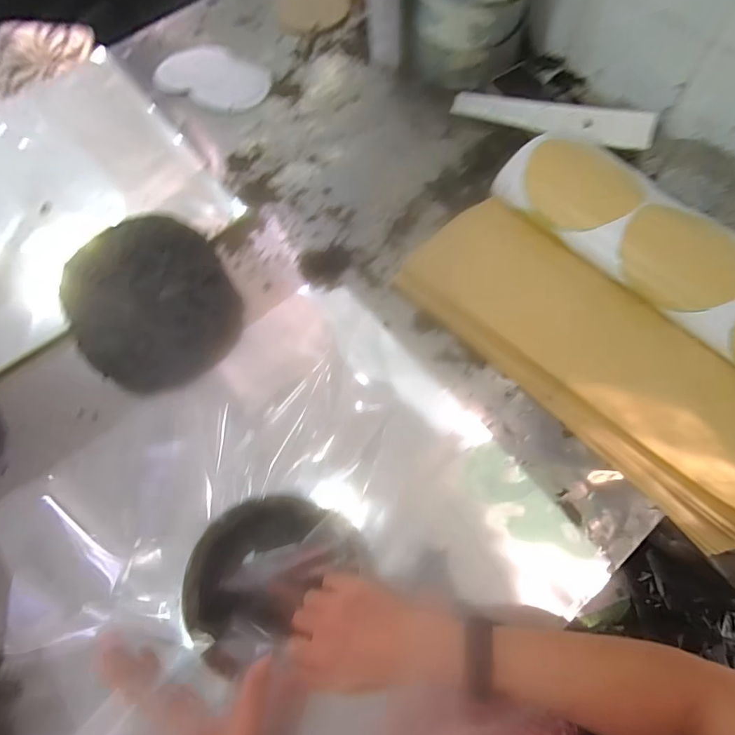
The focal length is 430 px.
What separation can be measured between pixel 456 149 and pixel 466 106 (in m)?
0.082

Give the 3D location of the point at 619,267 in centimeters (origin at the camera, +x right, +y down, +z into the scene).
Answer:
(31.8, -12.3, 53.2)

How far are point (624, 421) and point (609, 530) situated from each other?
0.118m

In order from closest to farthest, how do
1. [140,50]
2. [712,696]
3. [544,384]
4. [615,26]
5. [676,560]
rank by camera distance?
[712,696]
[544,384]
[615,26]
[676,560]
[140,50]

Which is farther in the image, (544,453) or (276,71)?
(276,71)

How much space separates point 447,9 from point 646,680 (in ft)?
2.765

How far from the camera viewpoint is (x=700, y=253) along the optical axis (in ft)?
1.607

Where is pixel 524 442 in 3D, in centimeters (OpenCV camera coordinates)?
(18.2, 8.7, 47.9)

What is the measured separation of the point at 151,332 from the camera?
22.27 inches

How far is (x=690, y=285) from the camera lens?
49.6 centimetres

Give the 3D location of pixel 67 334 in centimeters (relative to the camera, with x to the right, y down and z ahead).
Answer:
(-38.2, -3.8, 59.1)

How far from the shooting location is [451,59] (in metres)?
0.711

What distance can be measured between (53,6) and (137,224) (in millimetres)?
1344

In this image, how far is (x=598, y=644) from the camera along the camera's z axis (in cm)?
31.4

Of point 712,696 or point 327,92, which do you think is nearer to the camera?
point 712,696

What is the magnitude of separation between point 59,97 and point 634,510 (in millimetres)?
1067

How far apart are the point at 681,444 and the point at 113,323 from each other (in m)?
0.671

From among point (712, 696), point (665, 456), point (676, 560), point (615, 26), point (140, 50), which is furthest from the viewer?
point (140, 50)

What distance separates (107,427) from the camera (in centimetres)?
54.8

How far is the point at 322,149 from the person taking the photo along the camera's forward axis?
2.364 feet

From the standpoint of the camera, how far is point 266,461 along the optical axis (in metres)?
0.444

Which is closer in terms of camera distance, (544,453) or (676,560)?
(544,453)

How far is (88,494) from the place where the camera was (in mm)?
520
